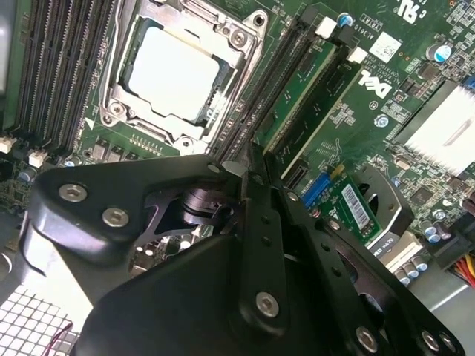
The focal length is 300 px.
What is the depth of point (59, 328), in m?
0.186
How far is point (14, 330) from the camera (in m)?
0.175
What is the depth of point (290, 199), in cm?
13.1
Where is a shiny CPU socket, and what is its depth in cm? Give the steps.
Pixel: (182, 70)
Endpoints: (122, 50), (242, 89)
Apparent span = sqrt((242 - 122)^2 + (89 - 50)^2) = 126 px
Actual span: about 7.0 cm
Distance = focal length * actual span / apparent span = 300 * 7.0 / 126 = 16.7 cm
